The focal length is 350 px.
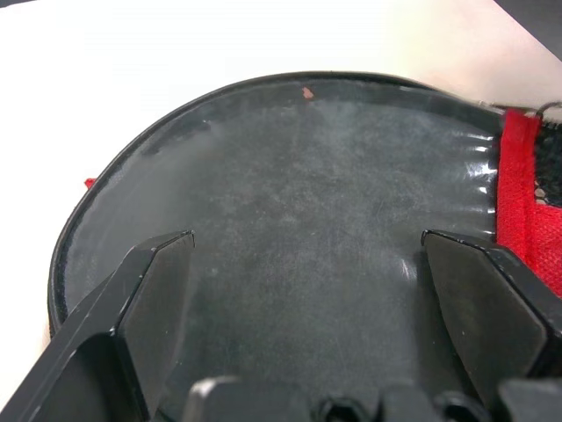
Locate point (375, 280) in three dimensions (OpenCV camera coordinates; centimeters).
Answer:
(2.9, 2.0, 10.5)

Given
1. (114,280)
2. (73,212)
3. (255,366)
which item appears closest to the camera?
(114,280)

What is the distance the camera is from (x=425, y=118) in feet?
0.485

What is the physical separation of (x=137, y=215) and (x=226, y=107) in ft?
0.214

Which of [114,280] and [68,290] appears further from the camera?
[68,290]

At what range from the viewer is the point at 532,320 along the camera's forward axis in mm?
61

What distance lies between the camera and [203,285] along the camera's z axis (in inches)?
4.29

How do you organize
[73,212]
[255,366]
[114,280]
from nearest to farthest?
[114,280], [255,366], [73,212]

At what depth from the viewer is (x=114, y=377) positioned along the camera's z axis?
0.198ft

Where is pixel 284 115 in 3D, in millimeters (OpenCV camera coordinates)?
(2, -45, 157)

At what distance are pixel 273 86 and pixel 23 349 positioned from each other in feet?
0.472

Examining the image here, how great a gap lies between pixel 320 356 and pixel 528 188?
0.091m

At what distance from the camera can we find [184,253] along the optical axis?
9.6cm

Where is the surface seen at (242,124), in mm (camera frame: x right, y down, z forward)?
(-17, -40, 156)

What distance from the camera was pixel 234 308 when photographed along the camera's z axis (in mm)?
103

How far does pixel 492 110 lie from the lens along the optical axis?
0.463ft

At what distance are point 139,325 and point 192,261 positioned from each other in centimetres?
5.2

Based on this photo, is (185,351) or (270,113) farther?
(270,113)

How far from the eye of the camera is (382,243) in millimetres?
114

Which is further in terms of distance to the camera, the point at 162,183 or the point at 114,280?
the point at 162,183

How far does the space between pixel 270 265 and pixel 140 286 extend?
0.169 ft

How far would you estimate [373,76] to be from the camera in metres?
0.158

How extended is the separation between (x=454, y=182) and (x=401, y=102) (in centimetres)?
4.7
